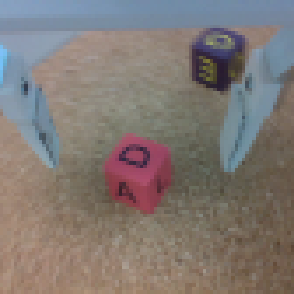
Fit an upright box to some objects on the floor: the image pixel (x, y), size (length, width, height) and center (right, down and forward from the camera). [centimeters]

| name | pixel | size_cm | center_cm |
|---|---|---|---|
| red letter cube | [138, 173] | [3.6, 3.6, 3.4] | [-0.5, 1.9, 25.1] |

